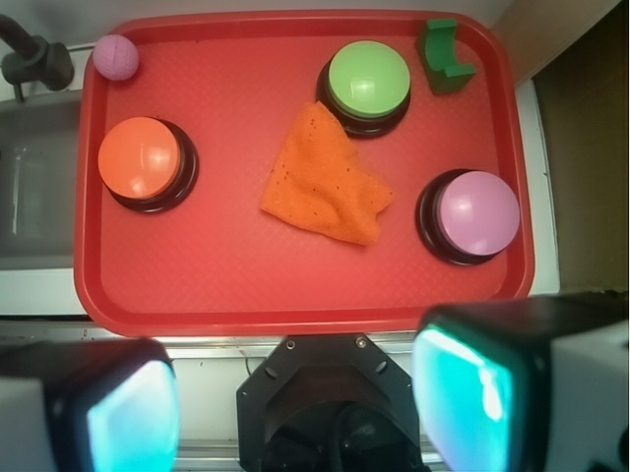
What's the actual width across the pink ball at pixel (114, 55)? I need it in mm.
40 millimeters.

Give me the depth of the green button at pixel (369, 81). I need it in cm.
26.9 centimeters.

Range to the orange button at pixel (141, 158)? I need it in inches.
10.0 inches.

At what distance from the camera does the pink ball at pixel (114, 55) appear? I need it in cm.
27.1 centimeters.

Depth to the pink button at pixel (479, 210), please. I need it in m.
0.258 meters.

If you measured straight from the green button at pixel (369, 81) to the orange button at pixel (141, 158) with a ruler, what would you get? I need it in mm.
198 millimeters.

